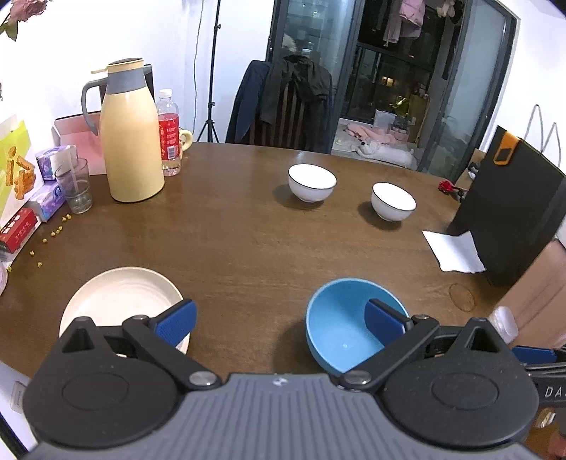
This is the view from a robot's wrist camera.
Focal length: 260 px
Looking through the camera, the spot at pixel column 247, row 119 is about 1.33 m away.
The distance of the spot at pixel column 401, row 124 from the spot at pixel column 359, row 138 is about 1.03 m.
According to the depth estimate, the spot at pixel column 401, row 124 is 3.56 m from the camera.
